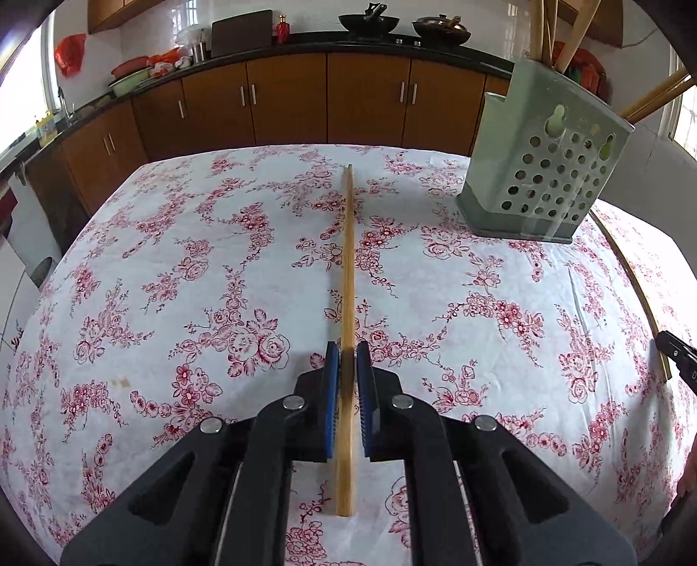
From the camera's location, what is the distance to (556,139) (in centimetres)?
11.8

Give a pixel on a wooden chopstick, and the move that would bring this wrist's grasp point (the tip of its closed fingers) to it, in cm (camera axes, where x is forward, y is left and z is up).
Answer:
[347,278], offset (2.6, 0.0, 3.7)

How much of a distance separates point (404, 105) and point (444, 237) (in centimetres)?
117.6

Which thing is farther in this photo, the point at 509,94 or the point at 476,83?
the point at 476,83

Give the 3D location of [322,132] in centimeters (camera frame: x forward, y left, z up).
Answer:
(116.4, 12.3, 73.5)

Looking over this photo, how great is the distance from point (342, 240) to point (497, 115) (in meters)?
0.14

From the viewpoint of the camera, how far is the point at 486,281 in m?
0.16

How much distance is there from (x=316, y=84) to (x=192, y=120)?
2.225 ft

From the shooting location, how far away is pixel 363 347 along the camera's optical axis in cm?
11.2

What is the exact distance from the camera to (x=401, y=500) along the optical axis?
0.275 ft

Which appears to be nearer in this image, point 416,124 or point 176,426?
point 176,426

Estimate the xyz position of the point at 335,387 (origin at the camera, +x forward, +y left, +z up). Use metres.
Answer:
(0.088, 0.004, -0.036)

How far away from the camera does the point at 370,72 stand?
0.91 metres

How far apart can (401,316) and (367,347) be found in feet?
0.13

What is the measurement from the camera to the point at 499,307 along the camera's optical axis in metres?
0.15

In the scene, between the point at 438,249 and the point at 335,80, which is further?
the point at 335,80

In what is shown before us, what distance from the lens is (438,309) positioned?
146mm

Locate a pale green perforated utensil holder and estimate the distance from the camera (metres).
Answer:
(544,173), 0.143 metres

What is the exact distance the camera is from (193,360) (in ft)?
0.40
